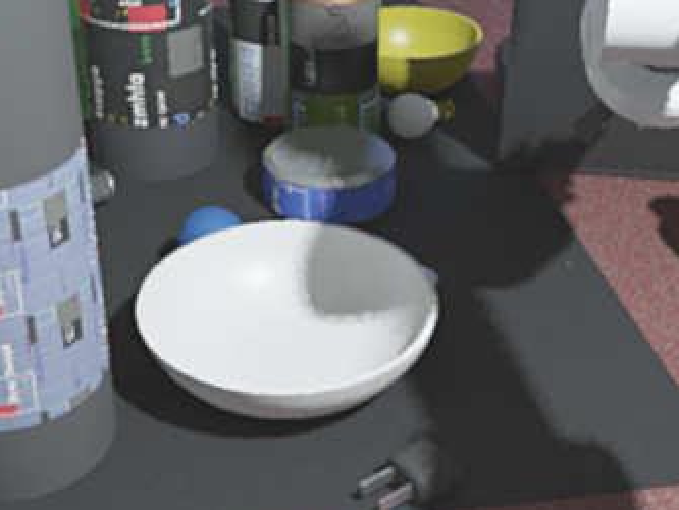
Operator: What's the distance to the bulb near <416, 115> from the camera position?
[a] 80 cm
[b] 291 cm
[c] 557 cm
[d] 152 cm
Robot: [a] 80 cm
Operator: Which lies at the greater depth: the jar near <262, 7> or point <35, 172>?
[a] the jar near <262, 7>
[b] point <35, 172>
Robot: [a] the jar near <262, 7>
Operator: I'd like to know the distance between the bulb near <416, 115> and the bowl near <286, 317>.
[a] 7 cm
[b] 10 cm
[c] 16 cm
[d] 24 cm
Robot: [d] 24 cm
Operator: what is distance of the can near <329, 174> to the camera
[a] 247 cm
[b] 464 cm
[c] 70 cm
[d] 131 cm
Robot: [c] 70 cm
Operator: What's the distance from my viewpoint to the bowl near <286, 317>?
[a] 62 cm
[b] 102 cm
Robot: [a] 62 cm
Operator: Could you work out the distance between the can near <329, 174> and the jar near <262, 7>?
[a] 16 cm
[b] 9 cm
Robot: [a] 16 cm
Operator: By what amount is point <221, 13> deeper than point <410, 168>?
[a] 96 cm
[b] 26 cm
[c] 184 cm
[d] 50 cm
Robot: [b] 26 cm
